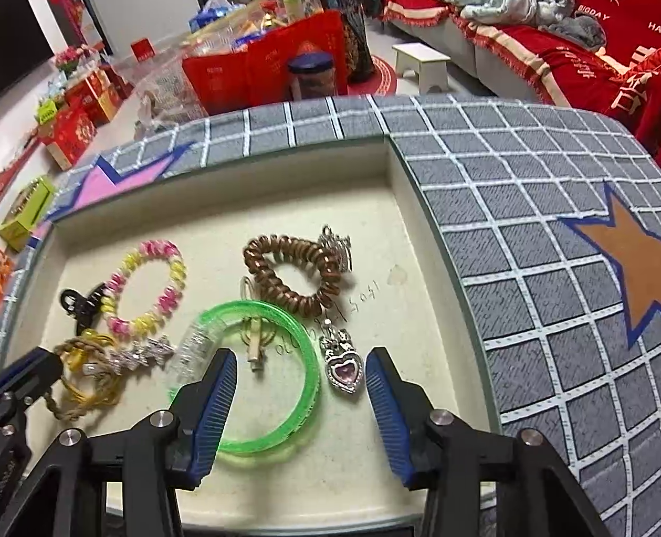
measured depth of the spot at pixel (123, 118)	1.765 m.
depth reading for the spot at pixel (123, 134)	1.607 m.
proximity winner the spot at pixel (513, 421) vs the spot at pixel (178, 95)	The spot at pixel (513, 421).
the spot at pixel (421, 492) range from camera	0.112 m.
real distance the spot at pixel (513, 421) to the spot at pixel (421, 492)	0.056 m.
the spot at pixel (370, 88) → the spot at pixel (178, 95) length	0.463 m.
